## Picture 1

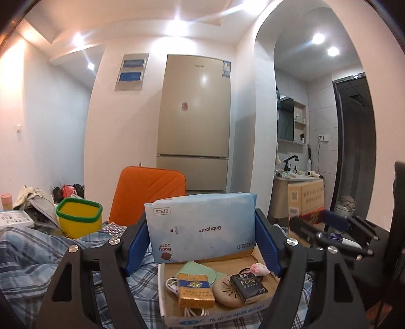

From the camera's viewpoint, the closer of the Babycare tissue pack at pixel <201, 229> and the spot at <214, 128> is the Babycare tissue pack at pixel <201, 229>.
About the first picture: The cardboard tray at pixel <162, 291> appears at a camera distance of 19 cm.
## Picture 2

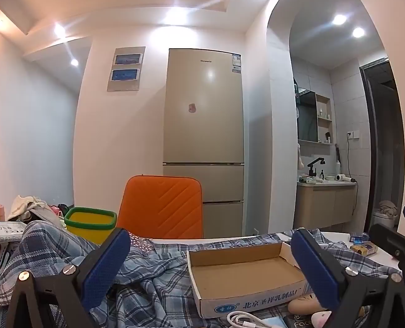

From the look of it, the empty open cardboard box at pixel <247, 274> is 34 cm from the camera.
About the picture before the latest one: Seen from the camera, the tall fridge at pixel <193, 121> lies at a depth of 107 cm.
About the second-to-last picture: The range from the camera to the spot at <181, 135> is 106 cm.
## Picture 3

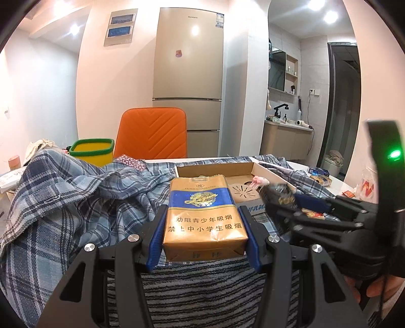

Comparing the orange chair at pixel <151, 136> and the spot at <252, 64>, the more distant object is the spot at <252, 64>.
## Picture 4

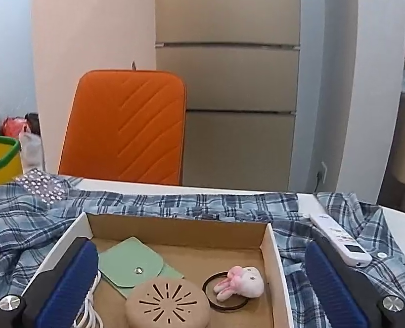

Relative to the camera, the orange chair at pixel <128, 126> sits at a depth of 72 cm.
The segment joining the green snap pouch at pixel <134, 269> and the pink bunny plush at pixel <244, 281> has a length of 12 cm.
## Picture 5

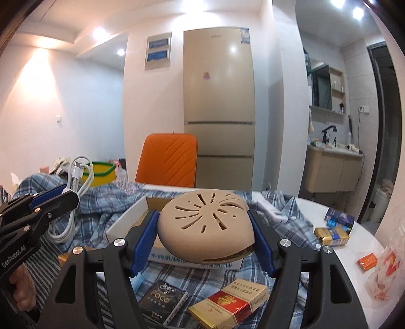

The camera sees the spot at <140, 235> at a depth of 8 cm.
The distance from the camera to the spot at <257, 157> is 164 cm.
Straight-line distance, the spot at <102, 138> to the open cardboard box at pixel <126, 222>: 312 cm.
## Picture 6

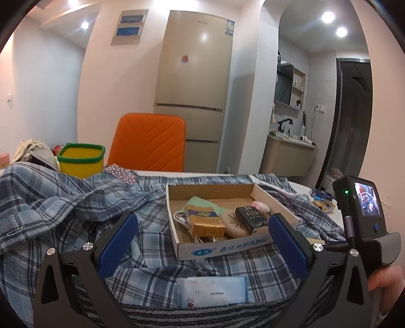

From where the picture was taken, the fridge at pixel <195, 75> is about 95 cm away.
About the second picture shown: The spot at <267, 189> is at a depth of 141 cm.
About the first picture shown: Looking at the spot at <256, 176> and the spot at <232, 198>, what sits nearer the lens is the spot at <232, 198>.
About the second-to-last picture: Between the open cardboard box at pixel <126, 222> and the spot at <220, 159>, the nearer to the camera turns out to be the open cardboard box at pixel <126, 222>.
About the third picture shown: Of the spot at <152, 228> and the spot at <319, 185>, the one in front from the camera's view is the spot at <152, 228>.
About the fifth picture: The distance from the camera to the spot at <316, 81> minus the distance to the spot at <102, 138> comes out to -134 cm.
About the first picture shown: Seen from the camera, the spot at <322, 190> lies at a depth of 14 cm.
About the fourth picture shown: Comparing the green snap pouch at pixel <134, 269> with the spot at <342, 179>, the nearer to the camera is the green snap pouch at pixel <134, 269>.
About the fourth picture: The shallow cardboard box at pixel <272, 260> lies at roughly 32 cm from the camera.
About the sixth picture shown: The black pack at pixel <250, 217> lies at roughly 26 cm from the camera.
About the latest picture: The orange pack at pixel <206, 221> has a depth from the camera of 23 cm.
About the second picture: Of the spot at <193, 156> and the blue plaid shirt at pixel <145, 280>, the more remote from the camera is the spot at <193, 156>.
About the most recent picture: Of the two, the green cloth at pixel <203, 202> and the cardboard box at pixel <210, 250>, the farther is the green cloth.
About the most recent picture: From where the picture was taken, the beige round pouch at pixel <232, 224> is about 27 cm away.
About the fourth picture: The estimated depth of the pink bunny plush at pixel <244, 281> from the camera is 29 cm.
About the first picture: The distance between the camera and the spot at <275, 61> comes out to 157 cm.
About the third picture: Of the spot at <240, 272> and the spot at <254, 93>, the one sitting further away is the spot at <254, 93>.
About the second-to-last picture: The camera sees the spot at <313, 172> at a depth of 114 cm.
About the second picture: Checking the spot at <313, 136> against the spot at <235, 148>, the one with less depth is the spot at <235, 148>.
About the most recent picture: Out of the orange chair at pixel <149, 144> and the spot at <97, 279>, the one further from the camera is the orange chair at pixel <149, 144>.
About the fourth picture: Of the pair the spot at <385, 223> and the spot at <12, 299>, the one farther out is the spot at <385, 223>.
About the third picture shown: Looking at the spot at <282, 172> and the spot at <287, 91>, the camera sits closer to the spot at <282, 172>.
